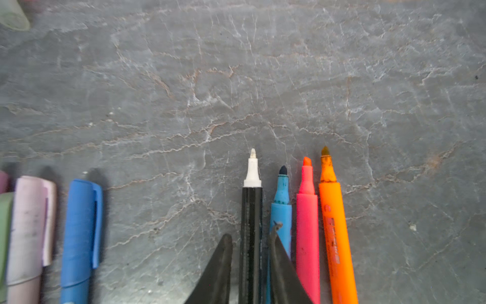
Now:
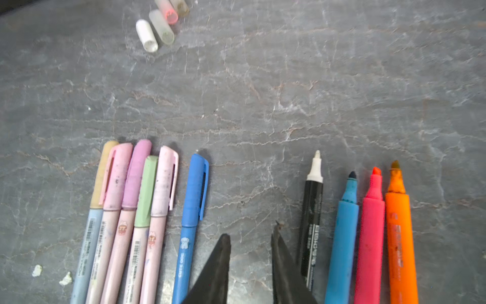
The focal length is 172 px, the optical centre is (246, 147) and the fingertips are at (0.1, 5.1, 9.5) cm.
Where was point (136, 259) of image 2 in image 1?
out of view
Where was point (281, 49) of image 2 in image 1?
[192, 30]
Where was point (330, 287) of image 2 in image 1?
out of view
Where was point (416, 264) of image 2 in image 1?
[352, 254]
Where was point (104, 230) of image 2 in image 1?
out of view
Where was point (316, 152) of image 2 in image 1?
[250, 151]
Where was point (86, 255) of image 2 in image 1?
out of view
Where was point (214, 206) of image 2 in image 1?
[117, 243]
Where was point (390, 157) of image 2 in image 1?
[321, 143]
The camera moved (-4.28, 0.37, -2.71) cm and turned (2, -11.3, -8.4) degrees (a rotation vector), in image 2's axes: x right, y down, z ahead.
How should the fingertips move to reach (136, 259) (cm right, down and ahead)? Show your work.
In image 1: out of view, so can't triangulate
Estimated depth ≈ 14.3 cm
Right of the camera ≈ -9.3 cm
Down from the camera ≈ 8.7 cm
From the fingertips = (right, down, depth) - fingertips = (-9.3, 8.7, 14.3) - (0.1, 5.1, 9.5) = (-9.4, 3.6, 4.8) cm
Would the fingertips close on that exact spot? no
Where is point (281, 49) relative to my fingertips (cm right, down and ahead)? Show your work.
In image 1: (192, 30)
Lens distortion: small
With the camera's turn undone = (192, 30) rotated by (-2, 11.3, 8.4) degrees = (244, 38)
Shift in x = 244 - 281 = -37 px
Pixels from centre = 244 - 246 = -2 px
Depth = (focal length · move right - pixels from centre · move ahead) / shift = (172 · (-4.28) - (-2) · (-2.71)) / (-37) = (-736.16 - 5.42) / (-37) = -741.58 / (-37) = 20.0 cm
Right of the camera ≈ 4.0 cm
Down from the camera ≈ -10.7 cm
From the fingertips = (right, down, depth) - fingertips = (4.0, -10.7, 20.0) - (0.1, 5.1, 9.5) = (3.9, -15.8, 10.5) cm
Would the fingertips close on that exact spot? no
